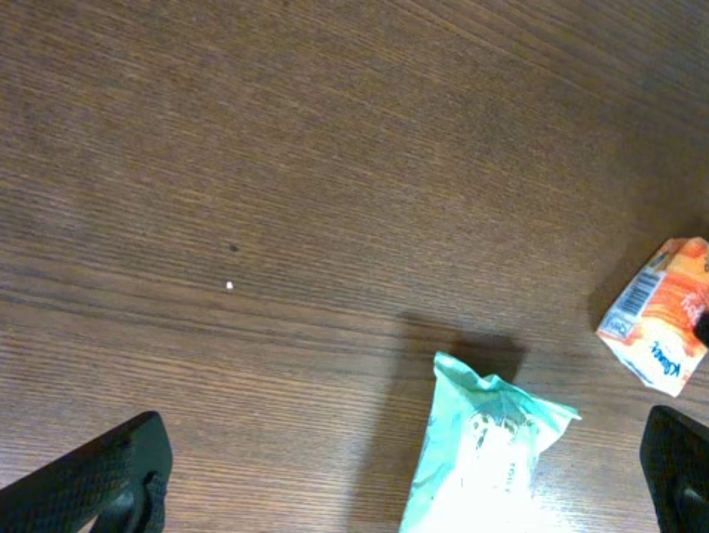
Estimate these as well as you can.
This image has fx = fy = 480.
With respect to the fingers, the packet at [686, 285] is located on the right.
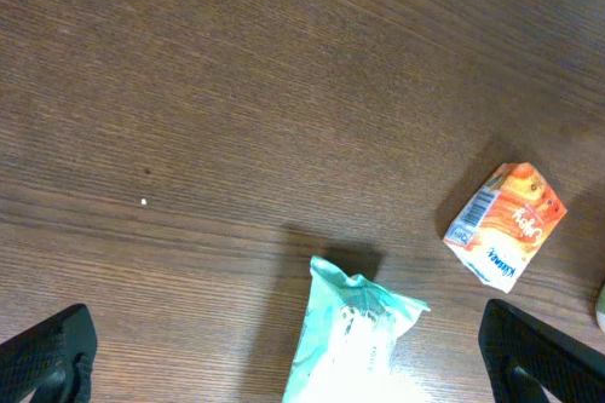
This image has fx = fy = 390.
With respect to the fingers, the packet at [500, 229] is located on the right.
